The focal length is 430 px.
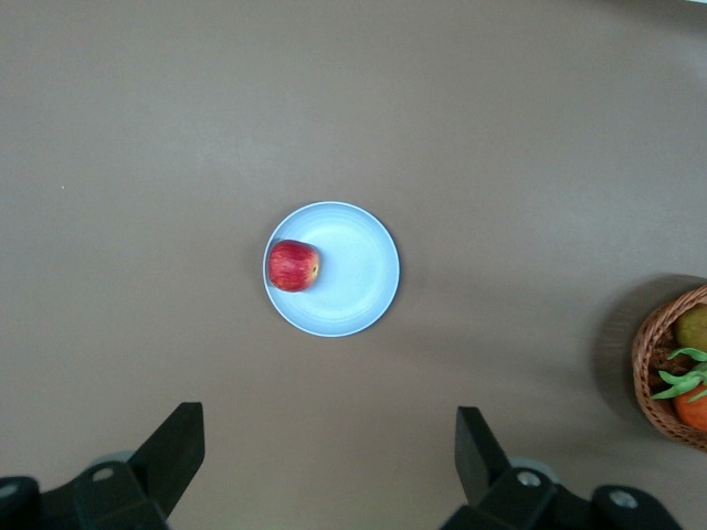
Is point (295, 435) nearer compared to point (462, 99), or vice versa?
point (462, 99)

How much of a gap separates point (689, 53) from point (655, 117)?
3.68 inches

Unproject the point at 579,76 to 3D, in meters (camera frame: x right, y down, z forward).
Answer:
(0.317, -0.275, 0.604)

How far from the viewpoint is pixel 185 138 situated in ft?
2.084

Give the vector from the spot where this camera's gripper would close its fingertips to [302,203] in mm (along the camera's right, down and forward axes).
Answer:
(-72, -160, 476)

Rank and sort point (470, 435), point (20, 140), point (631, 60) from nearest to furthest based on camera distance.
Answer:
1. point (470, 435)
2. point (631, 60)
3. point (20, 140)

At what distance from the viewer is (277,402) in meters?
0.682

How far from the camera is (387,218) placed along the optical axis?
2.095 feet

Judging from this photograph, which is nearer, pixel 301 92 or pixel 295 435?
pixel 301 92

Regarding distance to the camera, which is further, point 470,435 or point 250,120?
point 250,120

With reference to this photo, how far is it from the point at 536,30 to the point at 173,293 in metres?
0.660

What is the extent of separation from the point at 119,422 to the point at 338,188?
1.715ft

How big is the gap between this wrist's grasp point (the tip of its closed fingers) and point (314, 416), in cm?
55.0

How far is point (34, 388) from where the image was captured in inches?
27.34

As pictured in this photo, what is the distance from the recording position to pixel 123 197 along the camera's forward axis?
650 mm

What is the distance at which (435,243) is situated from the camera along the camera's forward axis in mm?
641

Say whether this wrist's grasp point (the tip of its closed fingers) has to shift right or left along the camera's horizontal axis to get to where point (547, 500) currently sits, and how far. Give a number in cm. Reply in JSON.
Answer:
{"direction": "right", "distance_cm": 5.4}

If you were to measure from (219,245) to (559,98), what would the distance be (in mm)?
544

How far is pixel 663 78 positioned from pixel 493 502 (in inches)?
28.46

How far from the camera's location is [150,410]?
2.272 feet

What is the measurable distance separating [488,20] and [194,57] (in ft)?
1.396

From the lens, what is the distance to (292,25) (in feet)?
2.002

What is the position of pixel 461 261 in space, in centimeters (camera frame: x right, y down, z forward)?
(15.6, -1.3, 64.3)

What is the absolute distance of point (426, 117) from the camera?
0.619 metres

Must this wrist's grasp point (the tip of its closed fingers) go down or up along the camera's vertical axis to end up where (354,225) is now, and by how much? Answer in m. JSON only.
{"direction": "up", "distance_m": 0.127}

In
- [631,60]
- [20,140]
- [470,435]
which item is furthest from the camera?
[20,140]

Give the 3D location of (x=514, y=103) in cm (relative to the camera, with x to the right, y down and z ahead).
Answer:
(22.6, -23.9, 61.2)
